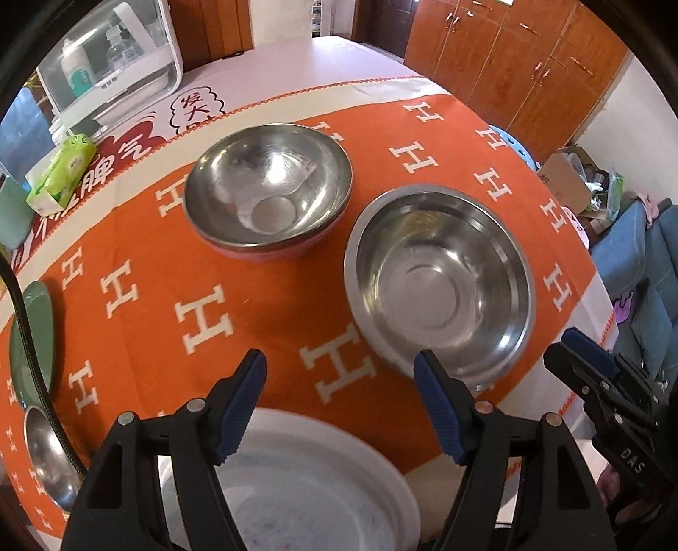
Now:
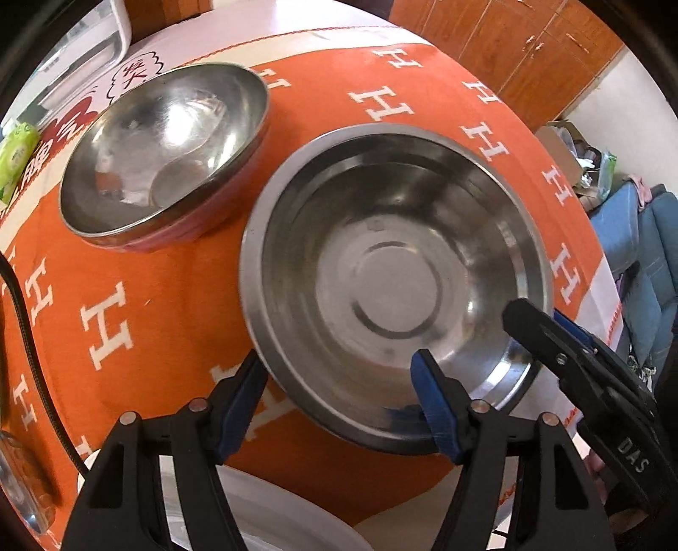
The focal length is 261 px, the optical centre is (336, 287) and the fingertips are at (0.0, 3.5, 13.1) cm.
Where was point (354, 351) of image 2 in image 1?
[401, 336]
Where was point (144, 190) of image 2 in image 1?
[248, 215]
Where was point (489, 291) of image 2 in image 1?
[493, 299]
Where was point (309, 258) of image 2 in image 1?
[372, 276]
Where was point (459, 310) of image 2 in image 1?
[472, 311]
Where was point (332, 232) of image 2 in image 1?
[385, 258]
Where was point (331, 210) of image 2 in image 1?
[385, 243]
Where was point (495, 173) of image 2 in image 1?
[497, 215]
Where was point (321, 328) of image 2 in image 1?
[381, 320]
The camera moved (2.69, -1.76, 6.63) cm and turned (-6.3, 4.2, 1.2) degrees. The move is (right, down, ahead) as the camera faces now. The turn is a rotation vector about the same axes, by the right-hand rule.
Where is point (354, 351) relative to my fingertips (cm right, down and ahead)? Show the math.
In image 1: (401, 336)
Lens distortion: small
Without the rotation = (401, 336) rotated by (6.3, -4.2, -1.2) degrees = (381, 305)
Parallax in y = 305 − 351 = -46 px
Pixels from centre = 305 − 287 = 18 px
Depth = (focal length × move down − pixels from centre × move ahead) ÷ parallax = (261 × (-1.76) − 18 × 6.63) ÷ (-46) = (-459.36 − 119.34) ÷ (-46) = -578.7 ÷ (-46) = 12.6 cm
Right of the camera = (x − centre x) × depth ÷ focal length = (354 − 336) × 12.6 ÷ 261 = 0.9 cm
Down from the camera = (y − centre y) × depth ÷ focal length = (351 − 287) × 12.6 ÷ 261 = 3.1 cm
Offset = (right, down, depth) − fingertips = (0.9, 3.1, 12.6) − (0.0, 3.5, 13.1) = (0.9, -0.4, -0.5) cm
Would the fingertips close on that exact spot? yes
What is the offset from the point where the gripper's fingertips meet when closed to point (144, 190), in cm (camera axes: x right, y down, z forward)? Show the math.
In image 1: (248, 215)
Lens distortion: too large to triangulate
Estimated depth ≈ 11.2 cm
Right of the camera ≈ -11.0 cm
Down from the camera ≈ -5.6 cm
Offset = (right, down, depth) − fingertips = (-11.0, -5.6, 11.2) − (0.0, 3.5, 13.1) = (-11.0, -9.1, -1.9) cm
Would the fingertips close on that exact spot? no
